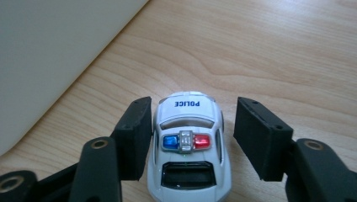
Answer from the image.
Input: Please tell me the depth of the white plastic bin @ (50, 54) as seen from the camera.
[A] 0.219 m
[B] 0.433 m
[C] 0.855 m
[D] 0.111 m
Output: D
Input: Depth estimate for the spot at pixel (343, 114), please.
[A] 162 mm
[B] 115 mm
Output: B
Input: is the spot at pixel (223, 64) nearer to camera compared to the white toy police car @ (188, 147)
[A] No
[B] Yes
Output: A
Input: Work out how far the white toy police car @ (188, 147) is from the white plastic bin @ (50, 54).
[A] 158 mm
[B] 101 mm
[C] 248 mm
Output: B
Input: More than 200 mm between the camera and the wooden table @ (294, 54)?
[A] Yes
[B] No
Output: B
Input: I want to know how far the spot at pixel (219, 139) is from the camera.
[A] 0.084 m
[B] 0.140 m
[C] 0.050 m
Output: A
